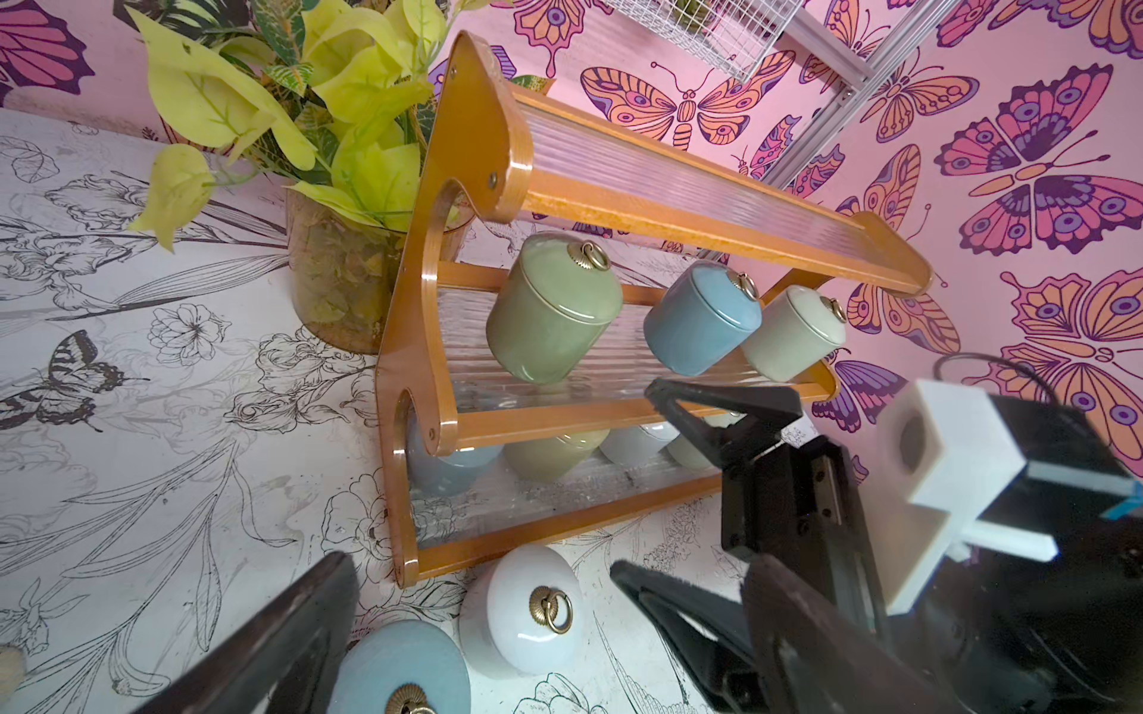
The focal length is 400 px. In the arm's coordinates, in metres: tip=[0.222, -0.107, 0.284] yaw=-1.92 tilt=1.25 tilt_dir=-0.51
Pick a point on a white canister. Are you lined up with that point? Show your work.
White canister: at (525, 618)
Going straight down, the gripper lands at: (406, 669)
Error right in the image ≈ 0.073 m
Error up in the image ≈ 0.029 m
Image right, in the arm's axes = (cos(yaw), sin(yaw)) = (cos(-1.92), sin(-1.92)) = (-0.342, -0.940)
Image up, in the arm's axes = (-sin(yaw), cos(yaw)) = (0.940, -0.342)
Move = error right * image right + error up * image up = 0.073 * (-0.342, -0.940) + 0.029 * (0.940, -0.342) = (0.002, -0.079) m
New position = tip + move = (0.222, -0.107) + (0.002, -0.079) = (0.224, -0.186) m
Distance to move = sqrt(0.002^2 + (-0.079)^2) = 0.079 m
Lined up (within 0.02 m)? 0.079 >= 0.02, so no
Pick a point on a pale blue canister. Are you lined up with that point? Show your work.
Pale blue canister: at (708, 310)
Going straight down, the gripper lands at: (406, 669)
Error right in the image ≈ 0.163 m
Error up in the image ≈ 0.212 m
Image right, in the arm's axes = (cos(yaw), sin(yaw)) = (cos(-1.92), sin(-1.92)) = (-0.342, -0.940)
Image up, in the arm's axes = (-sin(yaw), cos(yaw)) = (0.940, -0.342)
Move = error right * image right + error up * image up = 0.163 * (-0.342, -0.940) + 0.212 * (0.940, -0.342) = (0.144, -0.226) m
New position = tip + move = (0.222, -0.107) + (0.144, -0.226) = (0.366, -0.333) m
Distance to move = sqrt(0.144^2 + (-0.226)^2) = 0.268 m
Lined up (within 0.02 m)? 0.268 >= 0.02, so no
